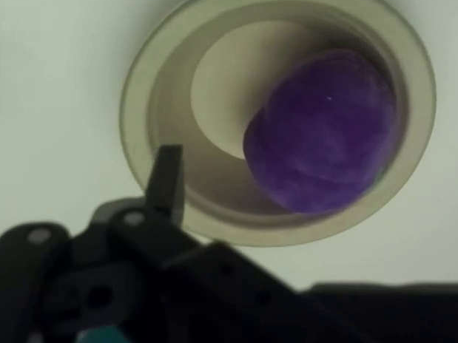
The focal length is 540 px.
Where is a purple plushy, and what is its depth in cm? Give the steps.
Position in the image: (322, 129)
Edges: (266, 193), (383, 76)
Size in pixels = sqrt((383 - 266)^2 + (193 - 76)^2) = 165 px
True size ≈ 8.1 cm
Depth = focal length * true size / size in pixels = 540 * 8.1 / 165 = 26.5 cm
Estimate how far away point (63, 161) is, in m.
0.324
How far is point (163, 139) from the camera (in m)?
0.295
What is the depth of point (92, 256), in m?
0.112
